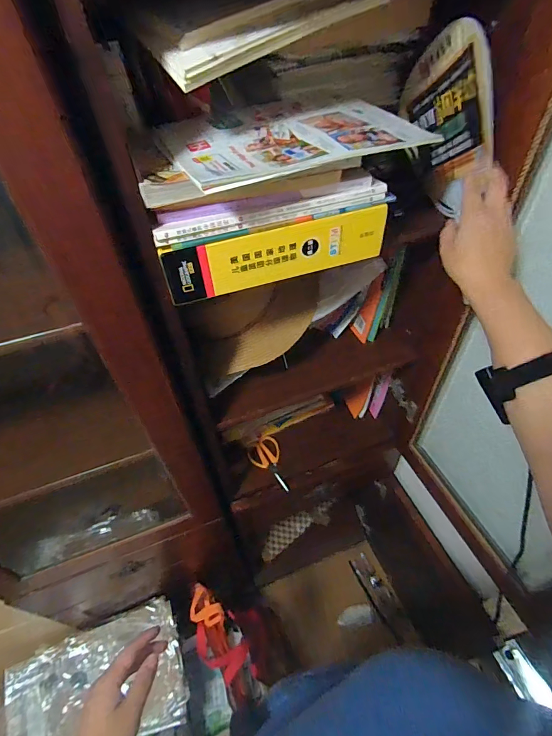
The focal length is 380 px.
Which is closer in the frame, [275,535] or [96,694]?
[96,694]

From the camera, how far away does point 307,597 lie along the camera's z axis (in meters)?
1.381

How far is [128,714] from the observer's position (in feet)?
1.309

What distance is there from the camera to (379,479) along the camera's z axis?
1121mm

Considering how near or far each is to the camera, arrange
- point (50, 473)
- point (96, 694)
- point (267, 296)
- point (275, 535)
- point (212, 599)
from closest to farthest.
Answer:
point (96, 694) < point (267, 296) < point (50, 473) < point (212, 599) < point (275, 535)

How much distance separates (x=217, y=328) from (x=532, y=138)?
47.6 cm

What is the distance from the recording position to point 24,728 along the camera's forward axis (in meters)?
0.954

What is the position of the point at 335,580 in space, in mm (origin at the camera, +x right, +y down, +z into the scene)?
(222, 794, 1420)

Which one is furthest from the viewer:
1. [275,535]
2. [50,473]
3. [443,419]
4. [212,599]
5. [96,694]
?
[275,535]

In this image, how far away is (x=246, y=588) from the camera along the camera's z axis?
1335mm

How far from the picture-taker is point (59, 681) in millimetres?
982

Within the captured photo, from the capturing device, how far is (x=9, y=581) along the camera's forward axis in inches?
30.60

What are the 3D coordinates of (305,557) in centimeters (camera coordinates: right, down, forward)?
(10.9, 71.0, 142.6)

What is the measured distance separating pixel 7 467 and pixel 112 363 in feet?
1.873

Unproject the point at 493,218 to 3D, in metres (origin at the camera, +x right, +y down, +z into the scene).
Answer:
(0.239, -0.164, 0.416)

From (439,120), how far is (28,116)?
470 mm

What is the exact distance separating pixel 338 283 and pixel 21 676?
1.292 m

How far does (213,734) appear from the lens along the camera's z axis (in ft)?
3.753

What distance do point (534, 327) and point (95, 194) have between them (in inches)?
17.20

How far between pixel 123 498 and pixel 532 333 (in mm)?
1579

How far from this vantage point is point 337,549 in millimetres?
1465

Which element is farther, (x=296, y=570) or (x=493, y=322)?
(x=296, y=570)

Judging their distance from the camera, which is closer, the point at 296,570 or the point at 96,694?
the point at 96,694
